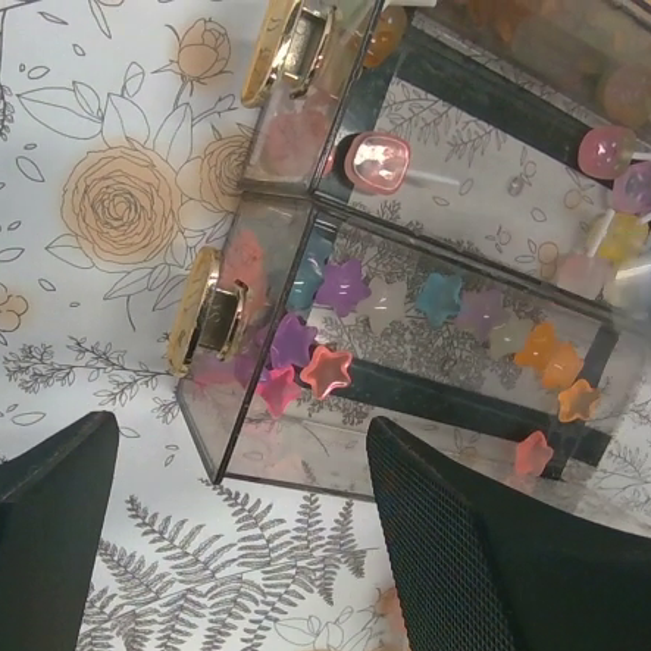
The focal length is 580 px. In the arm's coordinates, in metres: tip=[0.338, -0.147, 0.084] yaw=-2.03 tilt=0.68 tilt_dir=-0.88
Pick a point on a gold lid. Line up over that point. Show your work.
Gold lid: at (210, 316)
Spot straight below the gripper: (228, 416)
Gap right in the image ≈ 0.001 m
Gap up in the image ≈ 0.024 m
Image right, in the arm's axes = (cos(yaw), sin(yaw)) = (cos(-2.03), sin(-2.03)) = (-0.443, -0.896)
Image up, in the arm's axes = (-sin(yaw), cos(yaw)) = (0.896, -0.443)
Move = gap right · image right + gap up · image up = 0.001 · (-0.443, -0.896) + 0.024 · (0.896, -0.443) = (0.021, -0.012) m
Goal = tip + move = (0.338, -0.147) + (0.021, -0.012) = (0.359, -0.159) m
Length of the move = √(0.021² + (-0.012)²) = 0.024 m
Lined up before moving (within 0.02 m)? 0.024 ≥ 0.02, so no
